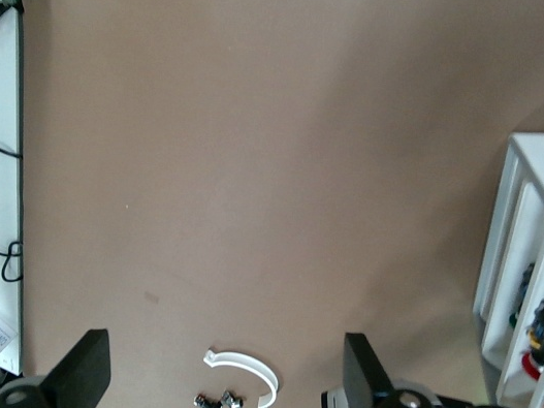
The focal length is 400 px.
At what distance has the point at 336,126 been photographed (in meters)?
0.492

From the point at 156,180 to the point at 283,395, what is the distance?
1.789 ft

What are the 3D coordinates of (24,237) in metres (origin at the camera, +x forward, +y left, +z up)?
(0.773, 0.494, -0.066)

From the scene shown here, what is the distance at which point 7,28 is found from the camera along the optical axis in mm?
520

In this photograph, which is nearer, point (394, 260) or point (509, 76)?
point (509, 76)

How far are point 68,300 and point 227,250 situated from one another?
0.445 meters

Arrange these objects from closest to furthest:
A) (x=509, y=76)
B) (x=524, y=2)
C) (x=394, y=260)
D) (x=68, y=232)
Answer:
(x=524, y=2), (x=509, y=76), (x=394, y=260), (x=68, y=232)

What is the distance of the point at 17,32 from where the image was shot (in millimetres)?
520

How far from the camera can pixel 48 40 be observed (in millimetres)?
518

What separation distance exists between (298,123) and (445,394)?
56.4 cm

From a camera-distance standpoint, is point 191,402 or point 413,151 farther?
point 191,402

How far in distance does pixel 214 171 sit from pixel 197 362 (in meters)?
0.493

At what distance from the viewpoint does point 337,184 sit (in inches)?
21.17

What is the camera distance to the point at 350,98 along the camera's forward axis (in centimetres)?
46.9

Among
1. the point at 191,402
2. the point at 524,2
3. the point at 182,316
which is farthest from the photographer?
the point at 191,402

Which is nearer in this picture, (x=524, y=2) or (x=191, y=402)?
(x=524, y=2)

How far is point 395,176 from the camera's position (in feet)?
1.674

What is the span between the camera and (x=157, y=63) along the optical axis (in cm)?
50.1

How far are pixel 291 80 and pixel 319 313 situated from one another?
0.399 m

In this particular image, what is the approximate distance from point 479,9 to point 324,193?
27.1cm

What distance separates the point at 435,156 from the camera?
0.484 metres

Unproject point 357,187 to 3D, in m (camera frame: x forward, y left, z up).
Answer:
(0.533, -0.113, 0.022)

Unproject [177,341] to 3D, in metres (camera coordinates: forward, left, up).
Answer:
(0.840, 0.201, -0.290)
